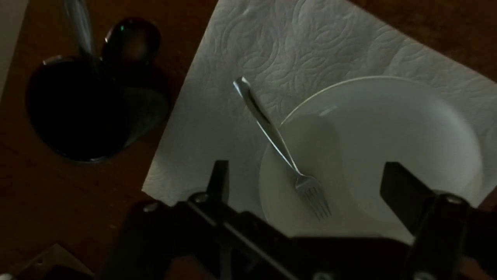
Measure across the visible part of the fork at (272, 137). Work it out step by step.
Real span: about 18.3 cm
Edges: (233, 81), (327, 215)
Span in the image = sqrt((327 - 233)^2 + (215 - 81)^2) = 164 px
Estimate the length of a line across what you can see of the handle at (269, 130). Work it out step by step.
Real span: about 12.0 cm
Edges: (237, 78), (296, 174)
Span in the image = sqrt((296 - 237)^2 + (174 - 78)^2) = 113 px
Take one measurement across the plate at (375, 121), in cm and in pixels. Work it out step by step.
Real span: about 21.8 cm
Edges: (265, 152), (482, 164)
Span in the image = sqrt((482 - 265)^2 + (164 - 152)^2) = 217 px
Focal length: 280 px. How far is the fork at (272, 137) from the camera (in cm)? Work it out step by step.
Depth = focal length * real span / span in the image = 280 * 18.3 / 164 = 31.2 cm
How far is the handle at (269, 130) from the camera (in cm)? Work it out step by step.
Depth = focal length * real span / span in the image = 280 * 12.0 / 113 = 29.7 cm
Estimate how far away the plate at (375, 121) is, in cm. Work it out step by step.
Depth = focal length * real span / span in the image = 280 * 21.8 / 217 = 28.1 cm
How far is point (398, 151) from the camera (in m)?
0.300
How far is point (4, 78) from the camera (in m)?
0.320
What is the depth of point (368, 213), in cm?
32.3
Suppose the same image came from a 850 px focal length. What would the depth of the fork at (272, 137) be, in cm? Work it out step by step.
Depth = focal length * real span / span in the image = 850 * 18.3 / 164 = 94.8 cm
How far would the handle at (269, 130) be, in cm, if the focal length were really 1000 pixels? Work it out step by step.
Depth = focal length * real span / span in the image = 1000 * 12.0 / 113 = 106.2 cm
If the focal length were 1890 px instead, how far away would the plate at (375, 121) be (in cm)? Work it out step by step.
Depth = focal length * real span / span in the image = 1890 * 21.8 / 217 = 189.9 cm
